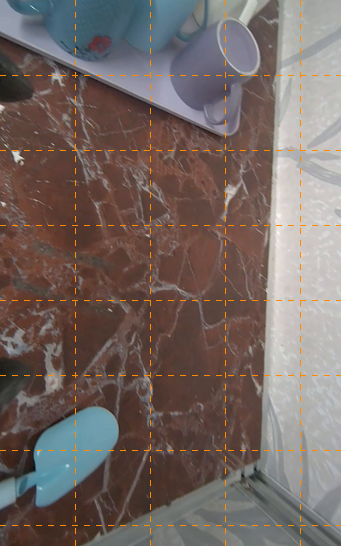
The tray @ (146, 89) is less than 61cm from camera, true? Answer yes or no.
Yes.
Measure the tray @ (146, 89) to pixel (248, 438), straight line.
55.3cm.
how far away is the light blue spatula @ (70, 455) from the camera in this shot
30.4cm.
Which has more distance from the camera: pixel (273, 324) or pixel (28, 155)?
Pixel (273, 324).
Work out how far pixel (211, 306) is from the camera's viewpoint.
41.3cm.
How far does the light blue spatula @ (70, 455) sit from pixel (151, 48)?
49.0cm.
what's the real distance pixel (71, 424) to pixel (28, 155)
28.7cm.
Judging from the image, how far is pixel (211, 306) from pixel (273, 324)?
17.2cm.
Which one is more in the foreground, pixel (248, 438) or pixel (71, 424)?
Pixel (71, 424).
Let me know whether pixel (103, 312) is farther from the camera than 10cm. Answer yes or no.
Yes.
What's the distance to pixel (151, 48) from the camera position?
30.6cm.
